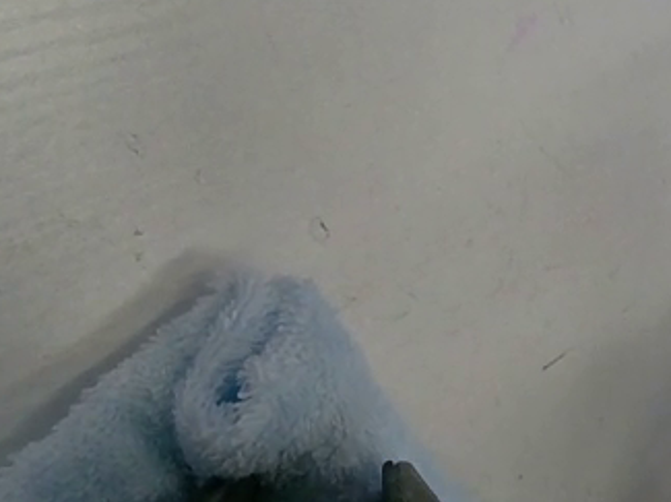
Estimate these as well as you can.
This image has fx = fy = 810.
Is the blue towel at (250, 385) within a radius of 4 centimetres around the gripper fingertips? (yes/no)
yes
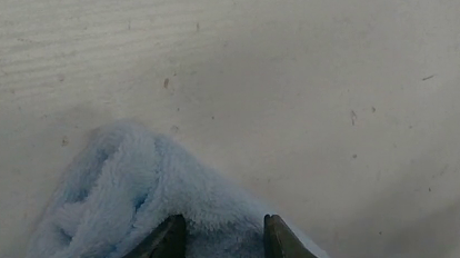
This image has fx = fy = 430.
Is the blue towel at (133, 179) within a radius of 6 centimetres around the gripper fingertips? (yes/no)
yes
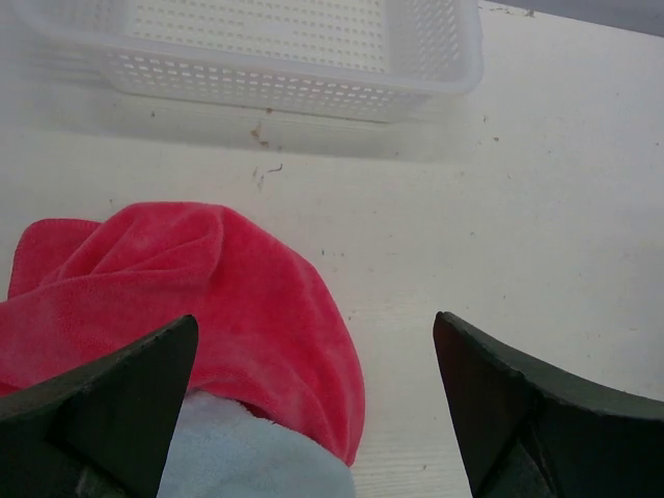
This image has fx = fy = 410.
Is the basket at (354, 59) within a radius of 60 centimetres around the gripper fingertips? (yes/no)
yes
